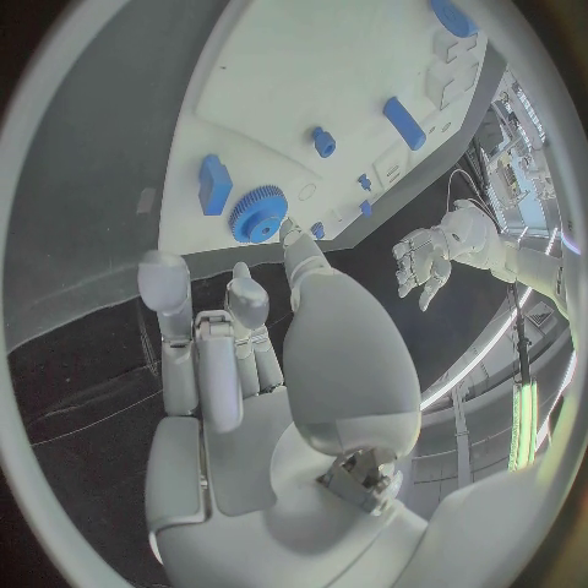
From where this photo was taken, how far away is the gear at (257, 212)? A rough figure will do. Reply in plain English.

It's 14 cm away.

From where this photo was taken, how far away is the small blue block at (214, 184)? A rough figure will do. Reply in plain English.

It's 8 cm away.

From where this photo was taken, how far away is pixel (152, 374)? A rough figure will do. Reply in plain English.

It's 47 cm away.

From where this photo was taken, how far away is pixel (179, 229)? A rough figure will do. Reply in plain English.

It's 12 cm away.

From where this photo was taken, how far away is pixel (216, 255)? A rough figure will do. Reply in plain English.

It's 20 cm away.

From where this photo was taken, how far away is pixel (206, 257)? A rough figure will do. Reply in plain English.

It's 19 cm away.

